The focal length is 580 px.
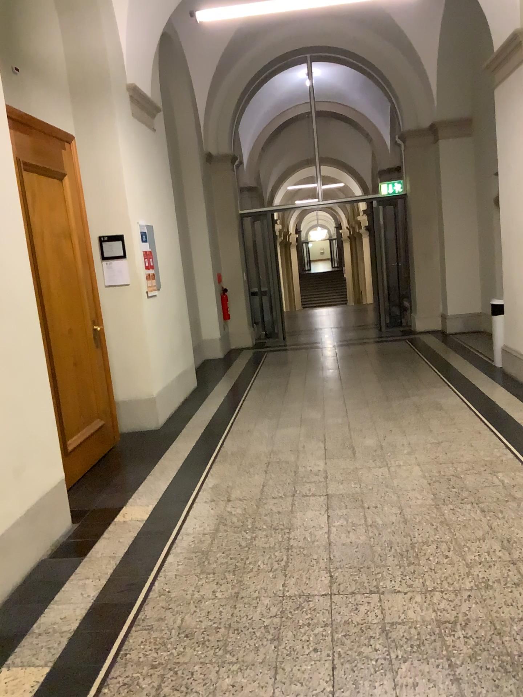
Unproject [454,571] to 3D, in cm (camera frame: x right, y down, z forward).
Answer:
(83, 99, 249)

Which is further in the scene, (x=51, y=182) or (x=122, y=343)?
(x=122, y=343)

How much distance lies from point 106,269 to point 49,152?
115 cm

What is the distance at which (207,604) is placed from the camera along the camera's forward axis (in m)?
2.44

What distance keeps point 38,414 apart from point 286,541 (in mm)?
1437

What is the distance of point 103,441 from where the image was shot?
449cm

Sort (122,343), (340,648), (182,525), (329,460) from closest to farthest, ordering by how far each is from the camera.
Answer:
(340,648), (182,525), (329,460), (122,343)

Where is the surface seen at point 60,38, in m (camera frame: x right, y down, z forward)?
(-1.60, -2.41, 4.62)

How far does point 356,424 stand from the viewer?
467cm

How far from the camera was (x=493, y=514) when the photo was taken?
116 inches

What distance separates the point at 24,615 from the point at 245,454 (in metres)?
2.02

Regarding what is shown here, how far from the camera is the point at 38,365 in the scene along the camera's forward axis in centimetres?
301

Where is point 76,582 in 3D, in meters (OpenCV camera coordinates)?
(-0.86, 1.13, 2.70)

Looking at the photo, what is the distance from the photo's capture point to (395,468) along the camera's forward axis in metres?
3.69

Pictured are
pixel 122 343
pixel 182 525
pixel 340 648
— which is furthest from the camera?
pixel 122 343

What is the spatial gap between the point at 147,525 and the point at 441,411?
2.68m

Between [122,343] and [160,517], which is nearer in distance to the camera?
[160,517]

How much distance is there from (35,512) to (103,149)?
3252 mm

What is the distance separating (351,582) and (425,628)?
16.0 inches

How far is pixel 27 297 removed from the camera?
3.02 m

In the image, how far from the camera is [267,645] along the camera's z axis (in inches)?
85.0

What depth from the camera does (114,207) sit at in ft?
16.2

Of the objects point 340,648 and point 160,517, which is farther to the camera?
point 160,517
